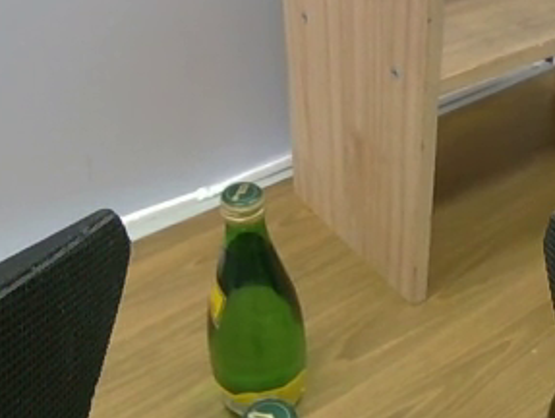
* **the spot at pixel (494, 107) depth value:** 91cm
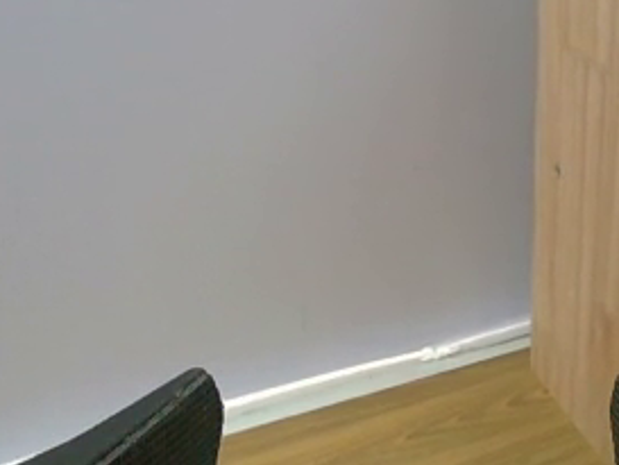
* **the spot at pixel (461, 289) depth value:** 79cm
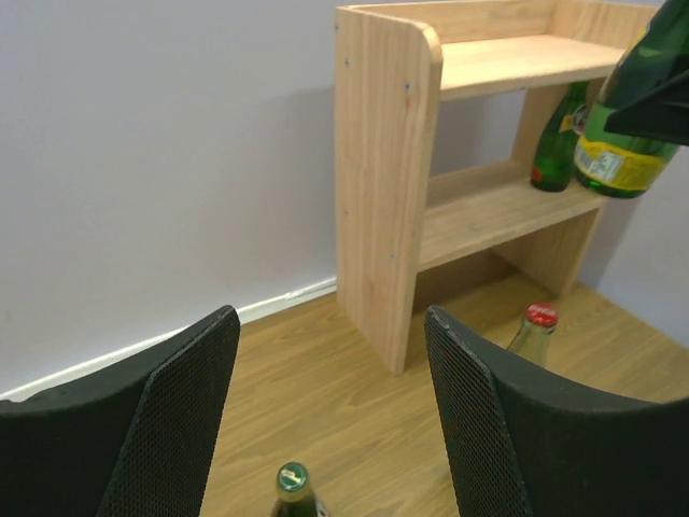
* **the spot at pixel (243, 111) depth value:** 60cm
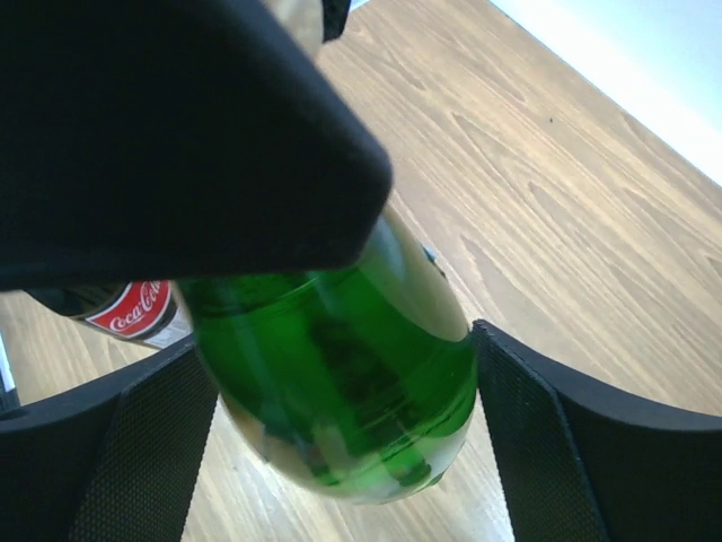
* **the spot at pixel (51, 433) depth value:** 7cm
